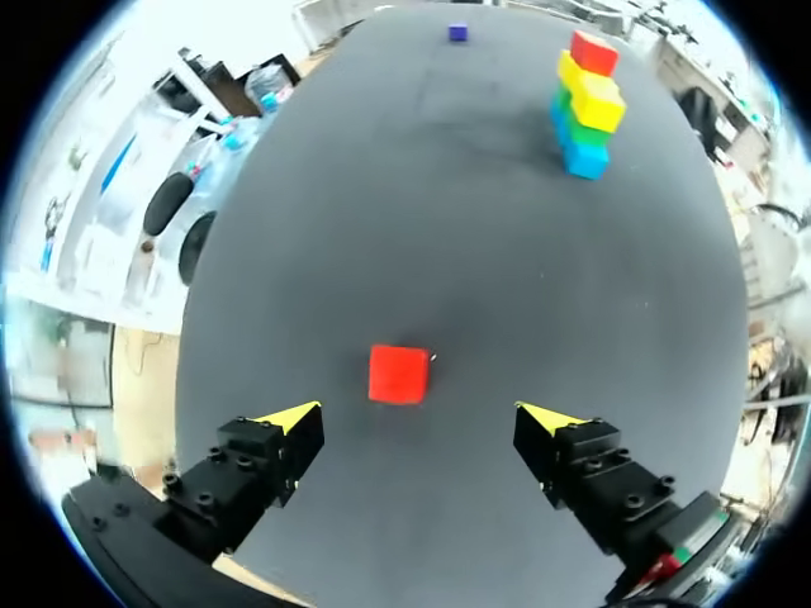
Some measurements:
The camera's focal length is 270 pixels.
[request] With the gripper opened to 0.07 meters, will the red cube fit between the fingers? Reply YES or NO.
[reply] YES
